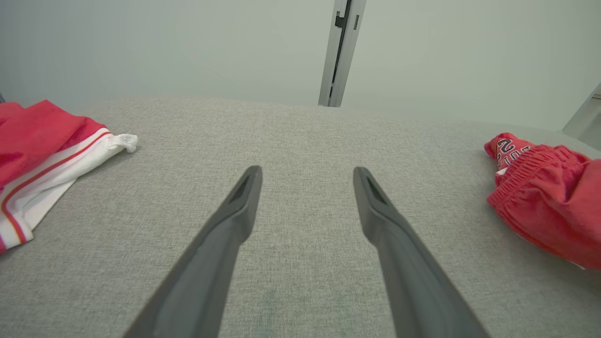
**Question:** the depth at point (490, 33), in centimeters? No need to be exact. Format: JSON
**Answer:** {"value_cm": 63}

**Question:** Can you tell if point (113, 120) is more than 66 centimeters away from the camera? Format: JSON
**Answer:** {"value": false}

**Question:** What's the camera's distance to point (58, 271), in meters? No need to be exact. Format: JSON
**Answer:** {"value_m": 0.15}

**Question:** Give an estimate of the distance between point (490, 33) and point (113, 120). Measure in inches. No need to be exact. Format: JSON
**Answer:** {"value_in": 36}

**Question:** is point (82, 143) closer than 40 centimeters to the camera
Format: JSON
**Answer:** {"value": true}

